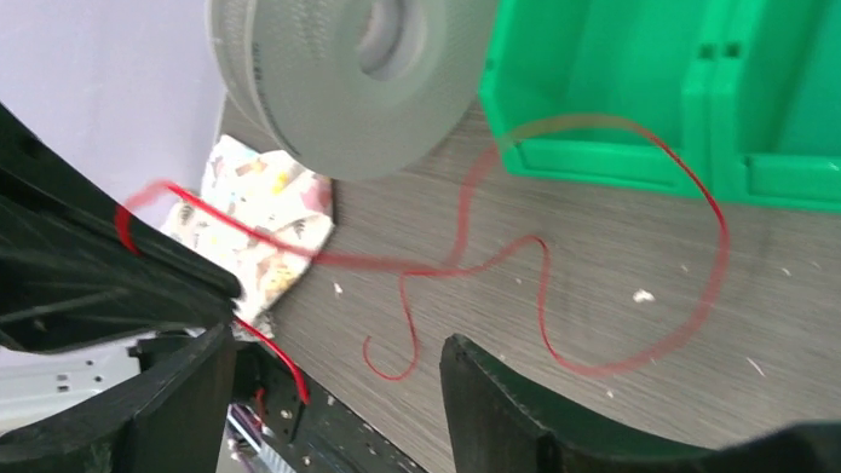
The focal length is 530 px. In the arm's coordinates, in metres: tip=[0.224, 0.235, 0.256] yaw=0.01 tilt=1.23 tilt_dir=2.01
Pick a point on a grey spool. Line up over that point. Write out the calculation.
Grey spool: at (350, 58)
Going straight down, the gripper lands at: (647, 352)
Error right in the picture ≈ -0.109 m
Error up in the picture ≈ 0.182 m
Picture right, in the arm's axes = (cos(yaw), sin(yaw)) = (cos(0.01), sin(0.01)) = (1.000, 0.010)
Picture up, in the arm's axes = (-sin(yaw), cos(yaw)) = (-0.010, 1.000)
Move = error right × picture right + error up × picture up = -0.109 × (1.000, 0.010) + 0.182 × (-0.010, 1.000) = (-0.111, 0.181) m
New position = tip + move = (0.224, 0.235) + (-0.111, 0.181) = (0.113, 0.416) m
Length of the move = √((-0.111)² + 0.181²) = 0.212 m
Already lined up (within 0.02 m)? 0.212 ≥ 0.02, so no
